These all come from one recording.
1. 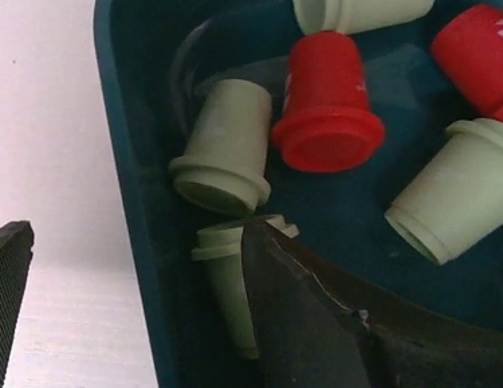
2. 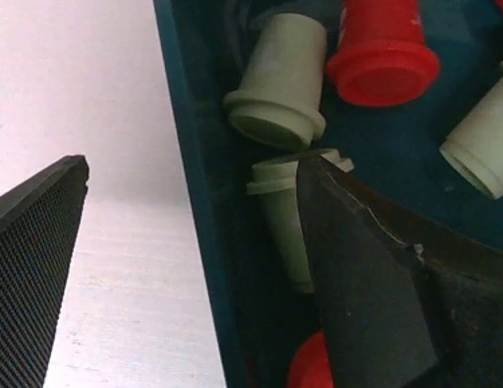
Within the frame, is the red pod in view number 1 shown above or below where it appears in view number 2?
below
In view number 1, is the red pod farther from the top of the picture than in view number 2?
yes
